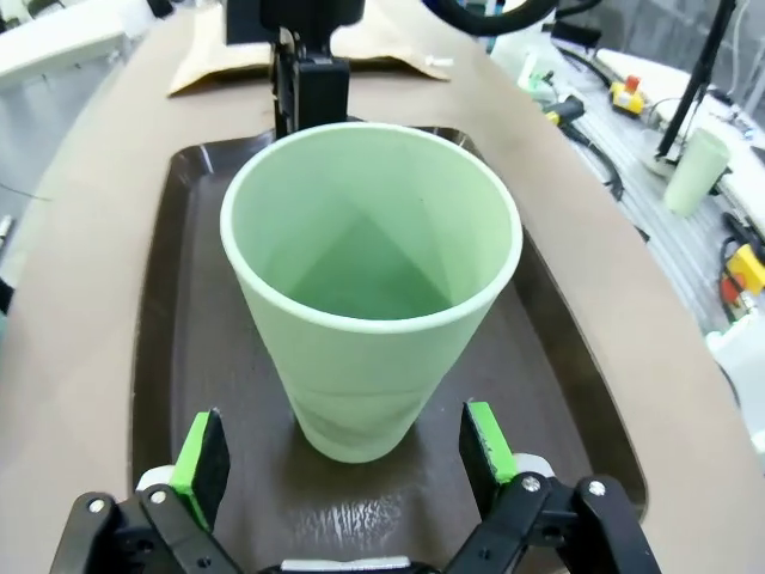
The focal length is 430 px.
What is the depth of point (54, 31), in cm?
82.3
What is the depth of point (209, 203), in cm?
35.5
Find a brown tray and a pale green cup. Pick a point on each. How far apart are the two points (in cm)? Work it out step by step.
Brown tray: at (295, 502), depth ≈ 21.7 cm
Pale green cup: at (373, 238), depth ≈ 18.4 cm
Offset across the image ≈ 14.4 cm
Depth offset = 21.7 − 18.4 = 3.3 cm
Straight-line distance = √(offset across the image² + depth offset²) = √(14.4² + 3.3²) = 14.8 cm
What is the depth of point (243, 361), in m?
0.266
